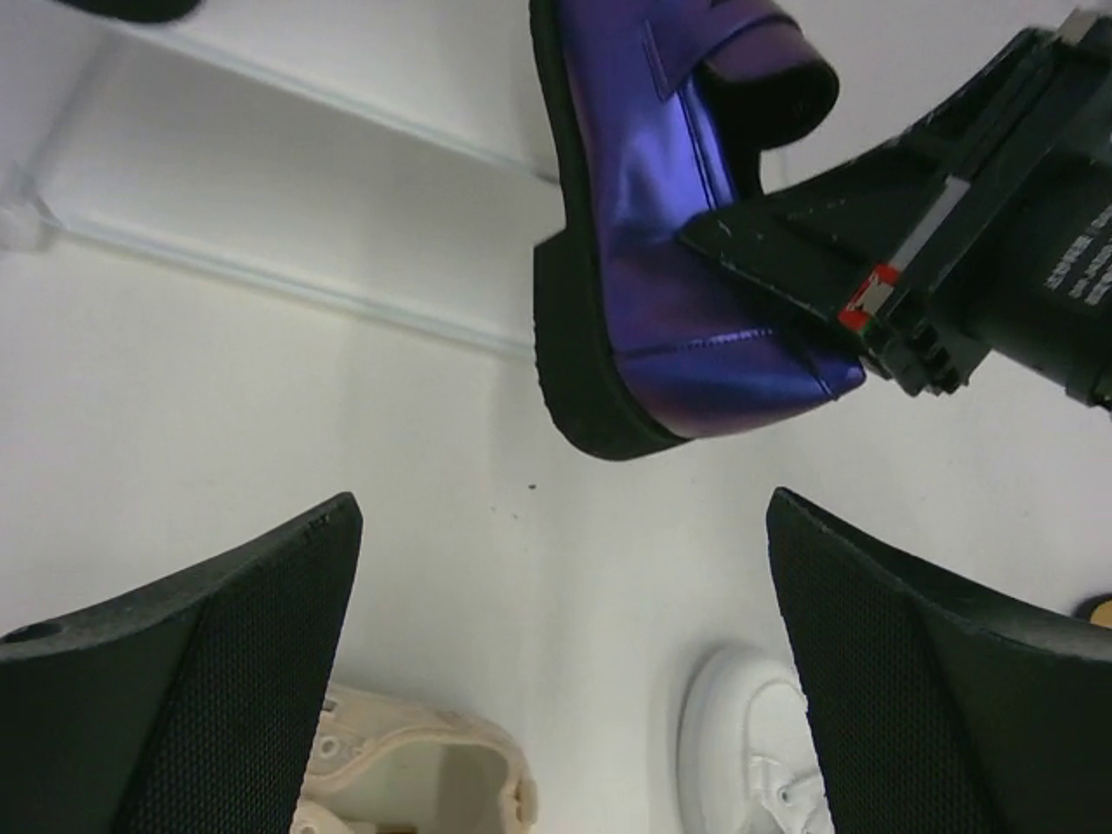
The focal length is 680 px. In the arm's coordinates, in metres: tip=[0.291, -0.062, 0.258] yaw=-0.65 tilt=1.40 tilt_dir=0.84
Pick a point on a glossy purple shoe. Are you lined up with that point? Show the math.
Glossy purple shoe: at (669, 94)
Going straight down, the gripper lands at: (369, 671)
Error right in the image ≈ 0.045 m
Error up in the image ≈ 0.169 m
Image right, in the arm's axes = (cos(yaw), sin(yaw)) = (cos(-0.65), sin(-0.65)) = (0.796, -0.605)
Image up, in the arm's axes = (-sin(yaw), cos(yaw)) = (0.605, 0.796)
Move = error right × image right + error up × image up = 0.045 × (0.796, -0.605) + 0.169 × (0.605, 0.796) = (0.138, 0.107) m
Target = tip + move = (0.291, -0.062) + (0.138, 0.107) = (0.429, 0.045) m
Distance to move = √(0.138² + 0.107²) = 0.175 m
Lined up (within 0.02 m)? 0.175 ≥ 0.02, so no
